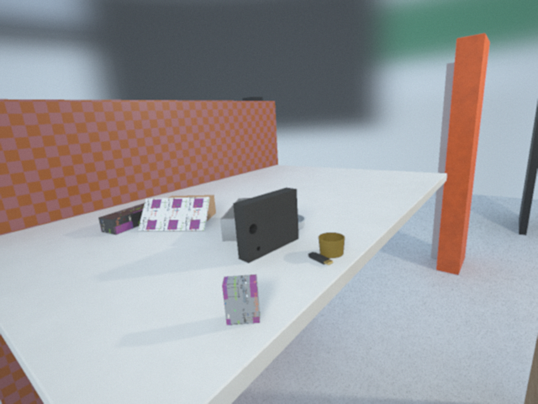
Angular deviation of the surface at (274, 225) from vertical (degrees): 0 deg
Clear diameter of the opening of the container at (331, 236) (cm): 4.5 cm
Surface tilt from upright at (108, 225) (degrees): 0 deg
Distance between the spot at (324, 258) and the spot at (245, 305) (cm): 19.9 cm
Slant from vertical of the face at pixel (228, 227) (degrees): 0 deg
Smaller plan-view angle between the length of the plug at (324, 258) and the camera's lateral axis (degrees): 55 deg
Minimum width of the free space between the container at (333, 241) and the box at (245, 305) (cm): 18.8 cm
